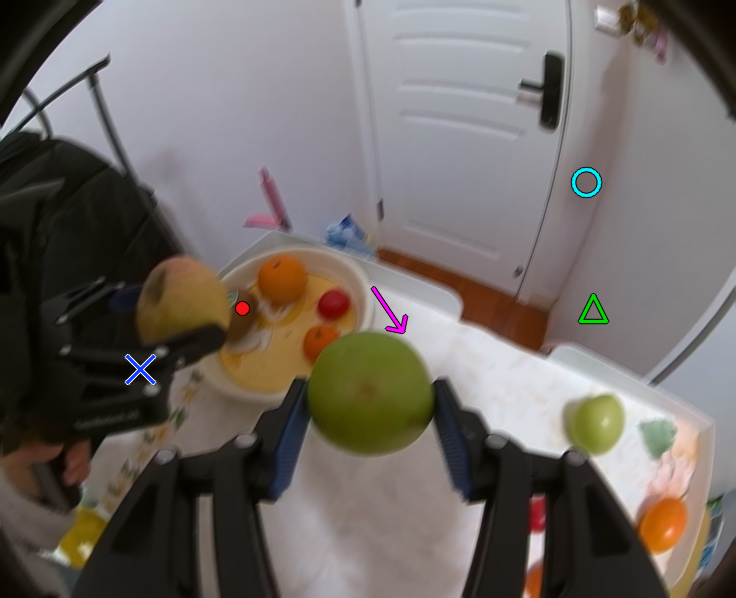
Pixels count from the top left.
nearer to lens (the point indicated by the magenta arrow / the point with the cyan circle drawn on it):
The point indicated by the magenta arrow
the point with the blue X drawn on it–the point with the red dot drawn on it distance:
7.0 inches
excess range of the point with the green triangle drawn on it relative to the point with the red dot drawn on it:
11.6 inches
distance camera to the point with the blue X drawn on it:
3.9 inches
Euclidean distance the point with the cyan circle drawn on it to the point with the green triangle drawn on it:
18.7 inches
